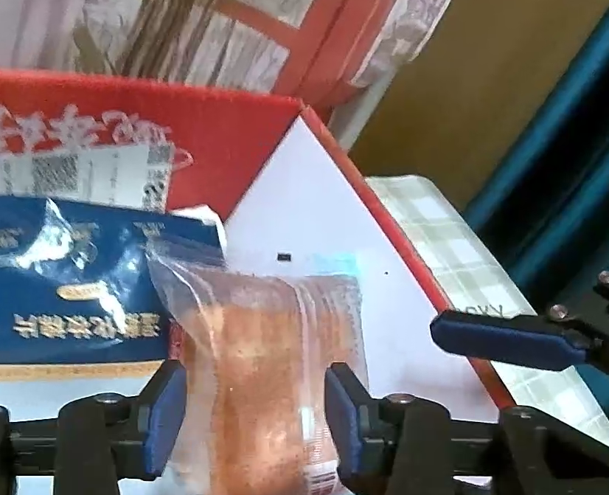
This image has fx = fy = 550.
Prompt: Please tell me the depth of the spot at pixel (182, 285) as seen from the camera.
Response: 200 mm.

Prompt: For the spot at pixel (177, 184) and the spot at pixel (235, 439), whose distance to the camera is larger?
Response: The spot at pixel (177, 184).

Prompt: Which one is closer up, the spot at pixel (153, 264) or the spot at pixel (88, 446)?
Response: The spot at pixel (88, 446).

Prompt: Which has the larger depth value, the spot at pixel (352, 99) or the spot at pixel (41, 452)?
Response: The spot at pixel (352, 99).

